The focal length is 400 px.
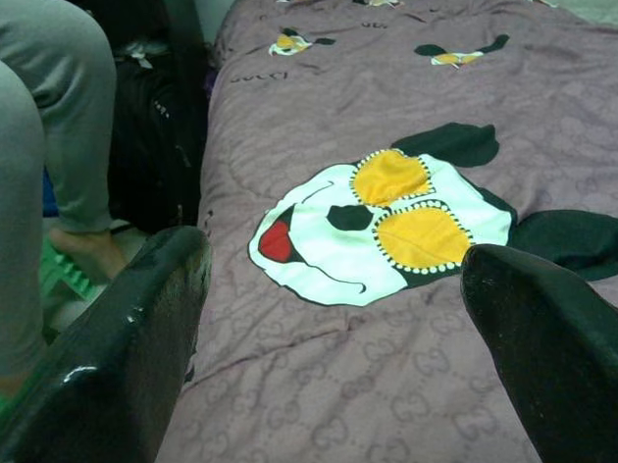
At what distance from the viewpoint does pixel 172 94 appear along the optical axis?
100.5 cm

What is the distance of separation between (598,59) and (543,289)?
58.7 cm

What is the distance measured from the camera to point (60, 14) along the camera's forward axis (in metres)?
0.585

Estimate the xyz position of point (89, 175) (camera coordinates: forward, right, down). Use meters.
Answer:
(0.736, -0.404, -0.104)

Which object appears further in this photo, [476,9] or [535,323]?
[476,9]

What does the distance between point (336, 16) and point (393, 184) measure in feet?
2.349

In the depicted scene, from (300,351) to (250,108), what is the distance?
1.424ft

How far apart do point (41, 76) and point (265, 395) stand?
62.7cm

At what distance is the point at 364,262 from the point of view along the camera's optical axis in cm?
27.1

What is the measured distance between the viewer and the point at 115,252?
874 millimetres

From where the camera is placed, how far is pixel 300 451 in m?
0.167

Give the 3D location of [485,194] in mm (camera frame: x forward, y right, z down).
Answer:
(314, 139, -29)

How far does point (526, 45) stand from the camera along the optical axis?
0.601 m

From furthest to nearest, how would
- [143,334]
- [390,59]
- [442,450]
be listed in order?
[390,59], [442,450], [143,334]

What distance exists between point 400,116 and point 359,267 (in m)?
0.261

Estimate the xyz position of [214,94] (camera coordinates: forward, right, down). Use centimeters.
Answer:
(72.1, -17.1, -24.8)

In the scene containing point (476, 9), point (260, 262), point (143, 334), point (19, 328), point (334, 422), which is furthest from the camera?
point (476, 9)

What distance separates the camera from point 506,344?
8.2 cm

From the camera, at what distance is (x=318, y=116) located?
19.71 inches

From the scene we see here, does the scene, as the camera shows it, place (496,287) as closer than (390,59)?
Yes

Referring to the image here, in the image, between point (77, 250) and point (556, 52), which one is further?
point (77, 250)

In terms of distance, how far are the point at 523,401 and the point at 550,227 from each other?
8.95 inches

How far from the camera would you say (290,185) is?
36.8cm
